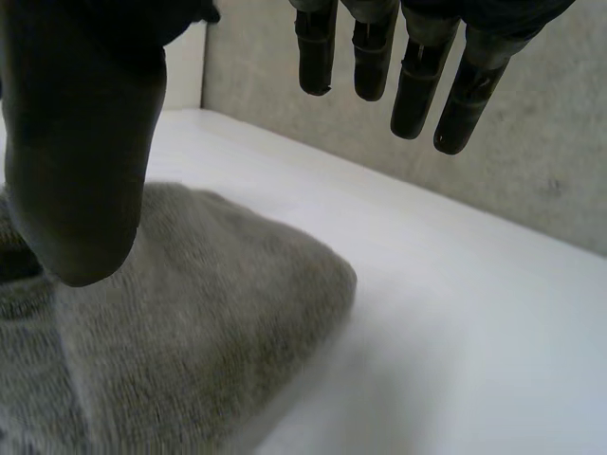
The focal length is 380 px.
1. What's the depth to the point at column 524, row 273? Roughly is fine. Use a full sentence.
The point at column 524, row 273 sits 0.44 m from the camera.
2. What's the depth to the point at column 271, row 74? Roughly is fine. Use a full sentence.
The point at column 271, row 74 sits 0.81 m from the camera.
3. What's the depth to the point at column 326, row 134? Roughly is fine. Use a full sentence.
The point at column 326, row 134 sits 0.77 m from the camera.
4. What's the depth to the point at column 453, row 73? Roughly is fine. Use a full sentence.
The point at column 453, row 73 sits 0.60 m from the camera.
5. What's the depth to the point at column 571, row 130? Roughly is fine. Use a full sentence.
The point at column 571, row 130 sits 0.53 m from the camera.
6. What's the depth to the point at column 459, row 218? Roughly is fine. Use a full sentence.
The point at column 459, row 218 sits 0.57 m from the camera.
7. Tell me how far into the scene the point at column 352, row 155 sits, measured from the camera. Roughly is fine. Use a full sentence.
Relative to the camera, the point at column 352, row 155 sits at a depth of 0.74 m.
